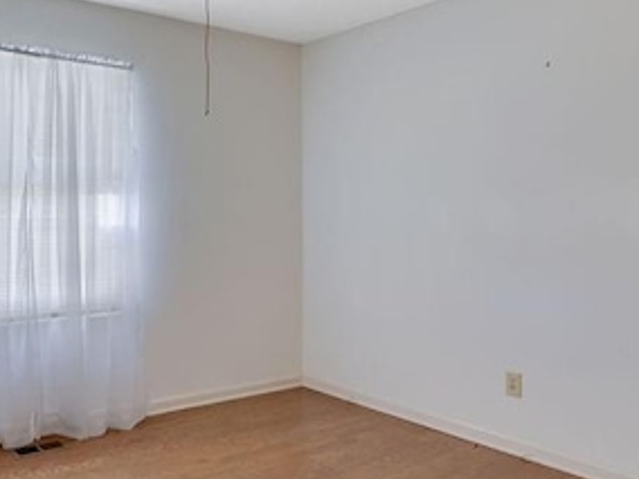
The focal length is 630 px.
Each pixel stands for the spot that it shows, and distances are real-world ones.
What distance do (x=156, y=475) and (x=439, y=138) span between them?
7.87 ft

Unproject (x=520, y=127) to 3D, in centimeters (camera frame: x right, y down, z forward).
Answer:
(99, -59, 345)

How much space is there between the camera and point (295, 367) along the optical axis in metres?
4.65

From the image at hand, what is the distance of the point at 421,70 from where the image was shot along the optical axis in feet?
12.7

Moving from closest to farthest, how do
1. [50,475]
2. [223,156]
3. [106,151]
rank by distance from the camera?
[50,475] < [106,151] < [223,156]

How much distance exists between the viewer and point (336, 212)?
173 inches

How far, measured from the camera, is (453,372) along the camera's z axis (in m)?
3.78

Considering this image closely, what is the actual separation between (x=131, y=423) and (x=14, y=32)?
230 centimetres

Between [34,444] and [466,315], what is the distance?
96.3 inches

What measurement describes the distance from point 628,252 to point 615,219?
0.52 feet

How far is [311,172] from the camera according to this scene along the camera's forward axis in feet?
15.0

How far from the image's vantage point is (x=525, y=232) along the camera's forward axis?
3.47 m

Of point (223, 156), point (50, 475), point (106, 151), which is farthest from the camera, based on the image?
point (223, 156)

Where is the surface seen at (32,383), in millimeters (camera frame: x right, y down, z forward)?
(-1543, 774, 3171)

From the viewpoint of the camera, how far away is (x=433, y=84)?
3813 mm

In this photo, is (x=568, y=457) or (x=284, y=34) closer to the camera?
(x=568, y=457)

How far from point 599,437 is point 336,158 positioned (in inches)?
86.3

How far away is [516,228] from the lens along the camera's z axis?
349 centimetres

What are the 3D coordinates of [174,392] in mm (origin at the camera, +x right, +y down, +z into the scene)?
(-940, 966, 3918)

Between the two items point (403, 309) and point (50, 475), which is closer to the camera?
point (50, 475)

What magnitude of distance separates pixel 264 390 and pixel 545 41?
9.01 feet

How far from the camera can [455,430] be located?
3.75 meters
